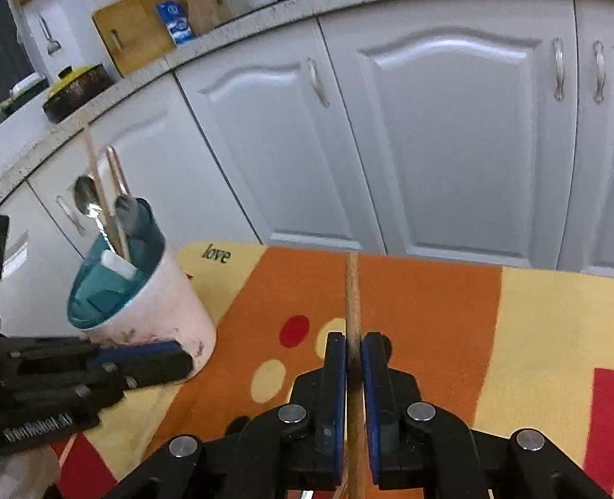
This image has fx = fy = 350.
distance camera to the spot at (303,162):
834 mm
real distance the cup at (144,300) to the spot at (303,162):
645 mm
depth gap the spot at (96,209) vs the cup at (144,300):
50 mm
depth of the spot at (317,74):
637 mm
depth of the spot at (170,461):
61 mm
